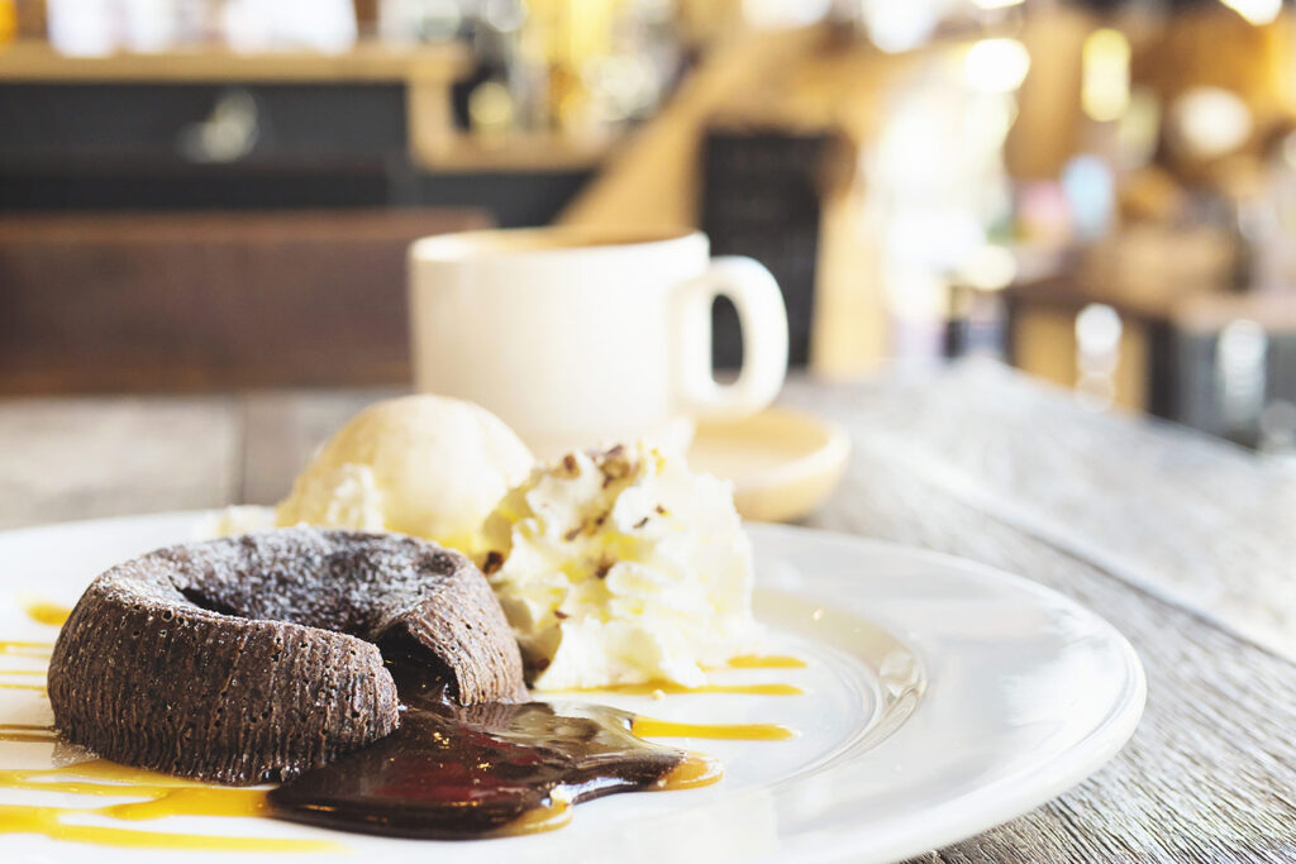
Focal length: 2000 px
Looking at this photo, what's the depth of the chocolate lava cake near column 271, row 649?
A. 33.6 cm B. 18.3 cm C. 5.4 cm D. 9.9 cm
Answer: A
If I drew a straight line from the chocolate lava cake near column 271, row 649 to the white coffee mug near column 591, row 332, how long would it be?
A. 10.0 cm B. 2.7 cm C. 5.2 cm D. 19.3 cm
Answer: D
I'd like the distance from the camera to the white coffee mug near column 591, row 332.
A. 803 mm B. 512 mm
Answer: B
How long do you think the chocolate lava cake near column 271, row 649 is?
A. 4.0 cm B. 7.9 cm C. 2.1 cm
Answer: B
